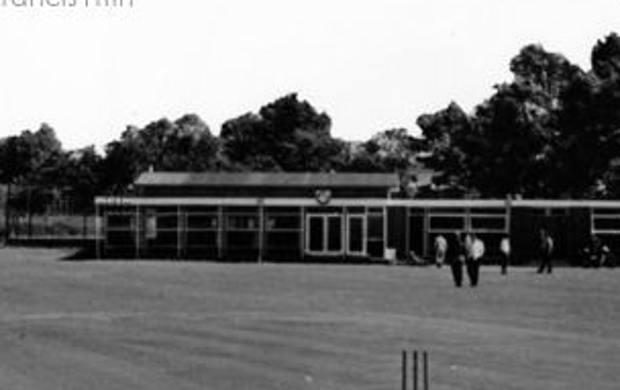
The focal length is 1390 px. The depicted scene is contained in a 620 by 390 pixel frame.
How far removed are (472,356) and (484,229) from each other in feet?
172

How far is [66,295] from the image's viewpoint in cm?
4055

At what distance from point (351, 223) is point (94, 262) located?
16256mm

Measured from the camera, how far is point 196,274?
184 feet

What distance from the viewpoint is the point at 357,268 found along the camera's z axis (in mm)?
64945

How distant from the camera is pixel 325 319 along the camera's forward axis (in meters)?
32.4

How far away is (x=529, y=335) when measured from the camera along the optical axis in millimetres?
28363

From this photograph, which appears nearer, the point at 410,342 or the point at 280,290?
the point at 410,342

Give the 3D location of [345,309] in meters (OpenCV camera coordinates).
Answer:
(0.92, 2.94, 35.88)

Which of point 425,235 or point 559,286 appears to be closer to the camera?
point 559,286

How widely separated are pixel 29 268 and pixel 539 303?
1041 inches

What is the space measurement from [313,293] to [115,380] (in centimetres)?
2250

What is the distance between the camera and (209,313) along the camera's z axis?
33.7 m

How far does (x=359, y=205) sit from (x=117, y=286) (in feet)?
111

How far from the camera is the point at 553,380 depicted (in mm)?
21359

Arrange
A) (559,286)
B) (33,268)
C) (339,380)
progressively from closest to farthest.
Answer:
(339,380) < (559,286) < (33,268)

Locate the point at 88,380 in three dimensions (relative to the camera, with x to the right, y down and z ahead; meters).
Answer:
(-3.29, 2.77, 20.96)

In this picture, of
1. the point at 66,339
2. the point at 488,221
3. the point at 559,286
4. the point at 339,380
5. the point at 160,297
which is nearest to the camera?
the point at 339,380

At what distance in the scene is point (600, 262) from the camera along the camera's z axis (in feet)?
225

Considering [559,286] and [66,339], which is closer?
[66,339]

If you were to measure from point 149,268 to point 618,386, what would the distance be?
142 ft

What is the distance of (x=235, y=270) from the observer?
6056 centimetres

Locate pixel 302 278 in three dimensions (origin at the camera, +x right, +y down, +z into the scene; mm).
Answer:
(-265, 3198, 53310)
